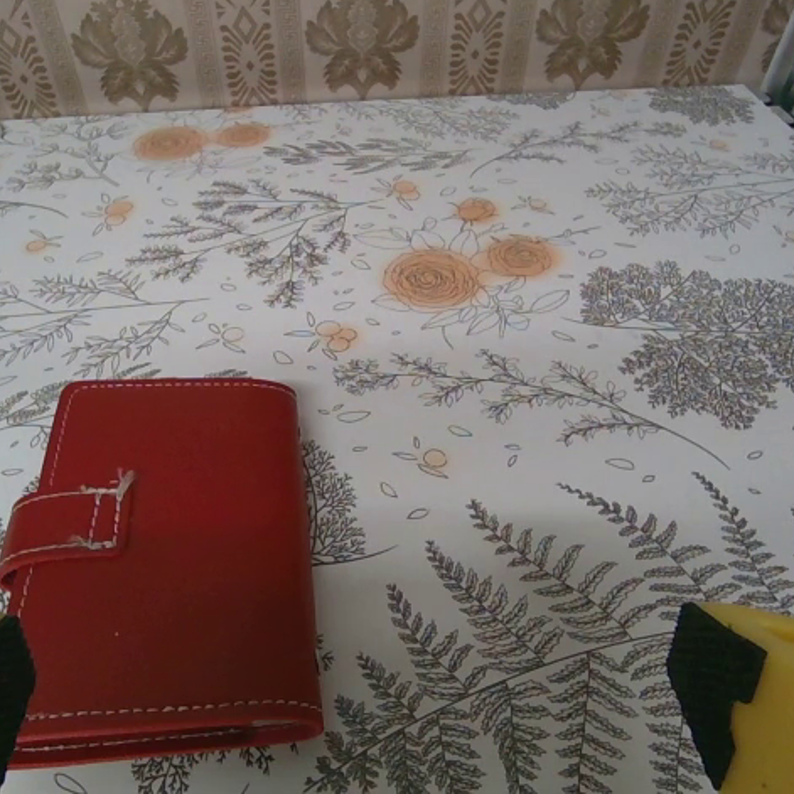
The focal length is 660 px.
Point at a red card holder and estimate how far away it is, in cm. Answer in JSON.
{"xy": [171, 567], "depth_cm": 16.6}
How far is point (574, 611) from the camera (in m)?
0.18
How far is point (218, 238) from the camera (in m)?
0.30
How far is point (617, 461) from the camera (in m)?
0.21
